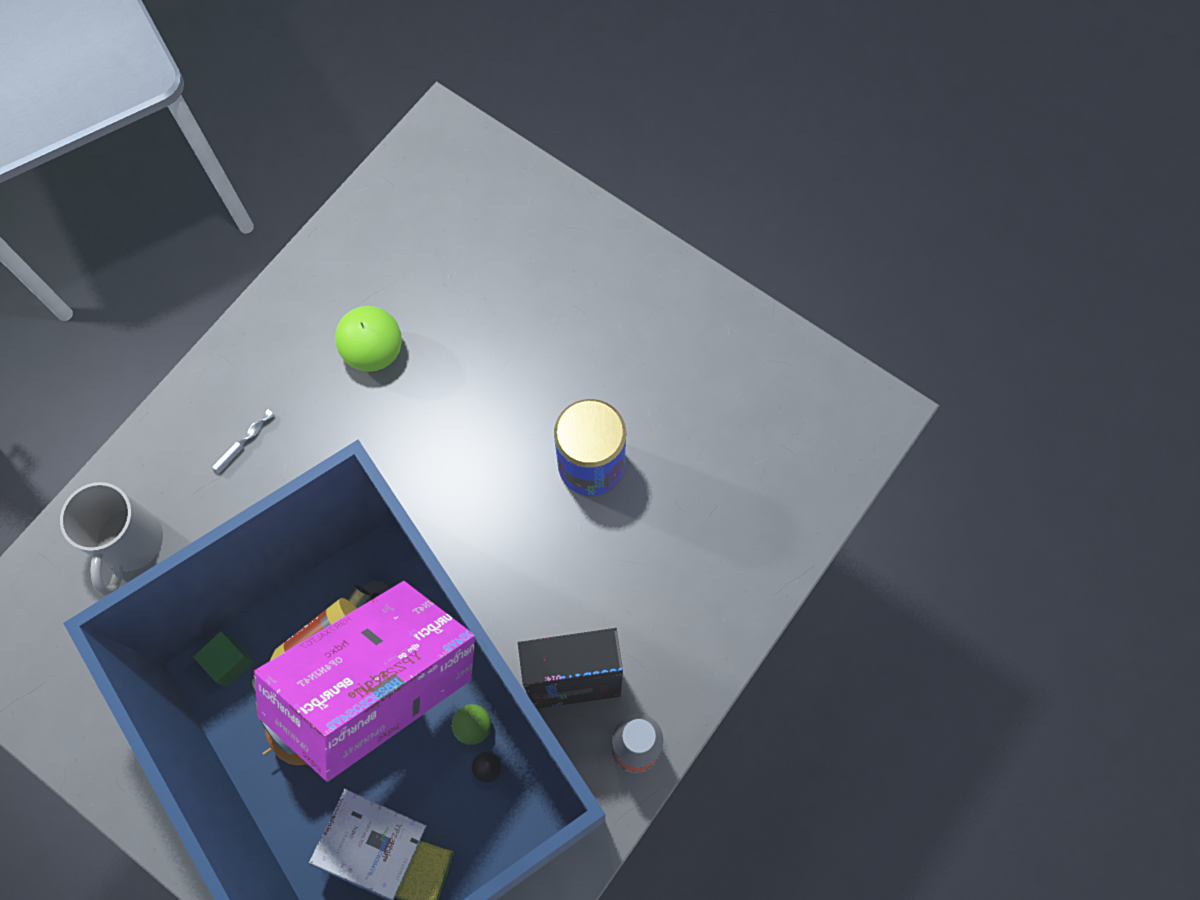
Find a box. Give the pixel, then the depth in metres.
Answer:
(363, 678), 0.983 metres

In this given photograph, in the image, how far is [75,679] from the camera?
125.1cm

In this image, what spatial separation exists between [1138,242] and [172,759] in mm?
2032

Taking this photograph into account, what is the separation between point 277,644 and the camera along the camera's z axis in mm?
1258

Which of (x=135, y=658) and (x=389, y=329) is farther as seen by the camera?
(x=389, y=329)

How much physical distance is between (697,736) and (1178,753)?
3.963 feet

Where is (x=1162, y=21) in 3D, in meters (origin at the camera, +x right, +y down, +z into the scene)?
(1.175, -0.895, 2.504)

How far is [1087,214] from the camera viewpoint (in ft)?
7.739

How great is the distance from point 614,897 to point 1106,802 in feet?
2.742

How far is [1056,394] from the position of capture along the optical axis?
223.8 centimetres

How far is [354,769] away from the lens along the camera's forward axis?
1.217m

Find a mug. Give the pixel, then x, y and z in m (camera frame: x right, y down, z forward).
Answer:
[103,523], at (-0.538, 0.080, 1.298)

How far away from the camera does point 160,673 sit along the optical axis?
3.966 ft

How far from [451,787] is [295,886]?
0.177 m

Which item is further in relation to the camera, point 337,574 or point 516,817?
point 337,574

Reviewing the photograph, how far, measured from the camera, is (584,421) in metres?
1.223

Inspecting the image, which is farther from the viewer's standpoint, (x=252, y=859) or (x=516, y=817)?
(x=516, y=817)

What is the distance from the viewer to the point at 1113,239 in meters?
2.341

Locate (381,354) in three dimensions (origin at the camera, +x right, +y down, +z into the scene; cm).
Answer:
(-23.9, -10.5, 131.3)
